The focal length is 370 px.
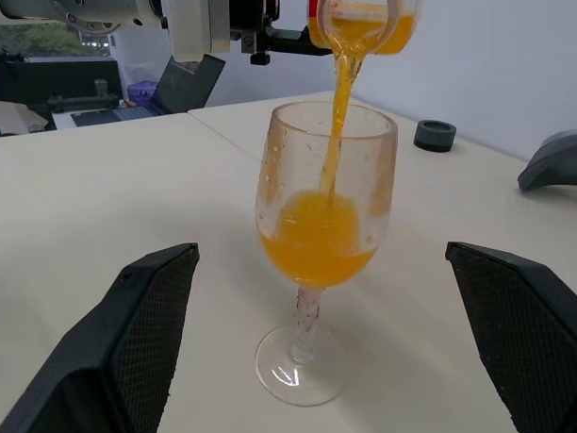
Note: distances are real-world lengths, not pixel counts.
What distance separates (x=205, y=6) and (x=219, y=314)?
0.212 metres

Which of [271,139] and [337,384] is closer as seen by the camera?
[271,139]

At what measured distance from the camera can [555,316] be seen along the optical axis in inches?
2.50

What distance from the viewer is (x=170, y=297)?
81 millimetres

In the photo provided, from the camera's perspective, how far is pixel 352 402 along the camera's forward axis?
23.6 cm

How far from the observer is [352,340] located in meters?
0.277

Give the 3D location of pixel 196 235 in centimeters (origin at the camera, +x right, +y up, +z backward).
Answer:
(-9.3, -1.9, -37.8)

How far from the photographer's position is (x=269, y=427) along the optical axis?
0.219 metres

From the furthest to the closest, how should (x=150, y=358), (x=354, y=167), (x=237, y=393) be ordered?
(x=237, y=393)
(x=354, y=167)
(x=150, y=358)

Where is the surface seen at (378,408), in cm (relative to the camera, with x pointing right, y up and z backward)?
(5.7, -12.2, -23.2)

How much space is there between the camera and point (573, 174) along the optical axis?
47.4cm

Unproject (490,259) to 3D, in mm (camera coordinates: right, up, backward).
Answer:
(47, -10, -85)

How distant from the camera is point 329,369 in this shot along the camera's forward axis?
0.255 metres

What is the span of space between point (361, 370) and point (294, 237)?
5.06 inches

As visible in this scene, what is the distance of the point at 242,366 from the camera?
252 millimetres

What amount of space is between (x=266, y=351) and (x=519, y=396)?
8.27 inches

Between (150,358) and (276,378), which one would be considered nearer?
(150,358)

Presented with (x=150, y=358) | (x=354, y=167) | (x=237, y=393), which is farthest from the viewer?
(x=237, y=393)

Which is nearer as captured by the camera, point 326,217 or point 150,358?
point 150,358

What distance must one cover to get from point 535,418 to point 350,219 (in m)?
0.120

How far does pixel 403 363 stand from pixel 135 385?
0.239 meters

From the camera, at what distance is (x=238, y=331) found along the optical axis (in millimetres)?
278

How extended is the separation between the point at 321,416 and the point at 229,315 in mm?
102
